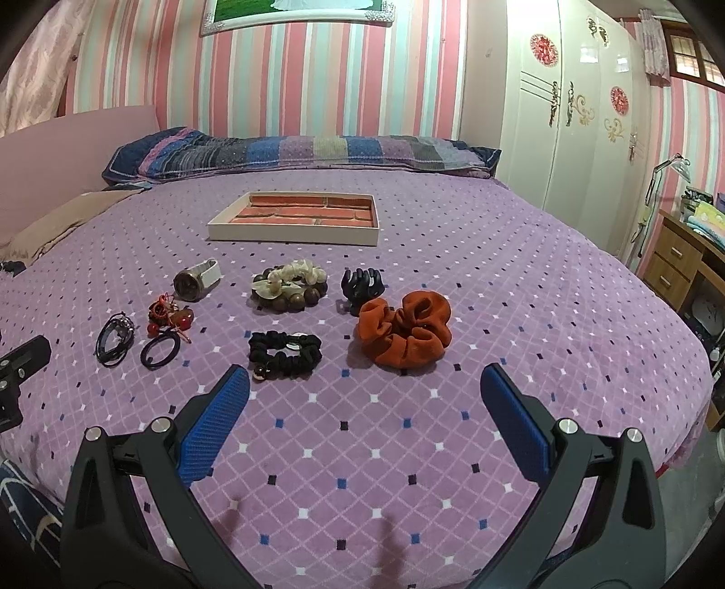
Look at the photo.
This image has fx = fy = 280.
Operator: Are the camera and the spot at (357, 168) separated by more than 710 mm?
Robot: yes
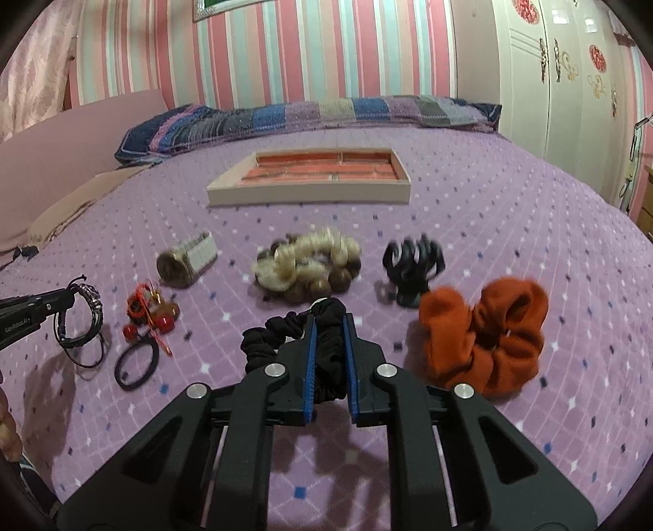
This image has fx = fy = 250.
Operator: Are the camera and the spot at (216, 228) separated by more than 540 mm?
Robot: no
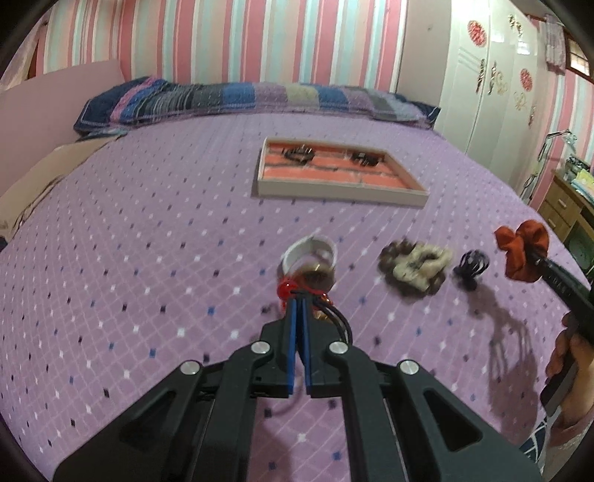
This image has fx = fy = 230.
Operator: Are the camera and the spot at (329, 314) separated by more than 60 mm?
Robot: yes
